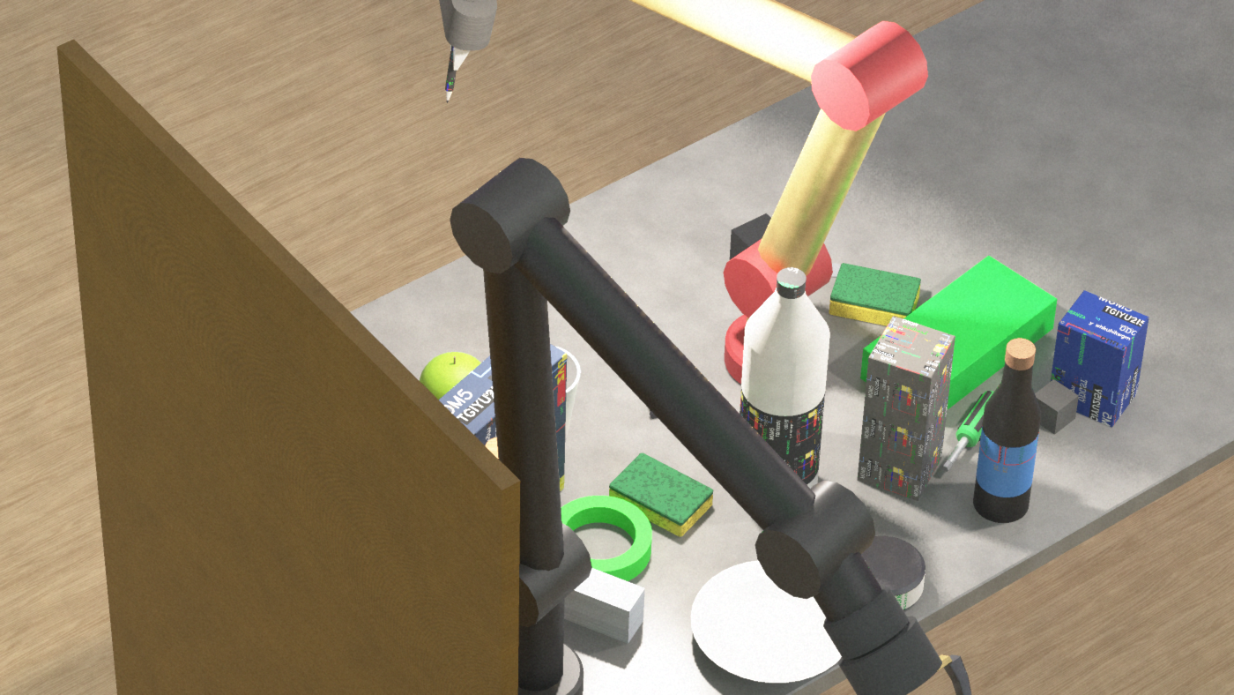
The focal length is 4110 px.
Tell me if point <614, 260> is nearer to the camera than 30 ft.

yes

What distance is the block at <606, 606> from the camera at (feet)?

13.8 ft

For this image, determine the depth of point <886, 545>. Use feet.

14.1 ft

Work out how far the screwdriver at <969, 429> is from the camera's viewpoint. Use feet.

14.6 ft

Which lies at a shorter distance from the camera: the box at <905, 407> or point <239, 145>?

the box at <905, 407>

How far does the bottle at <1008, 440> lie from the point of view of this shot (feet)?

14.1 ft

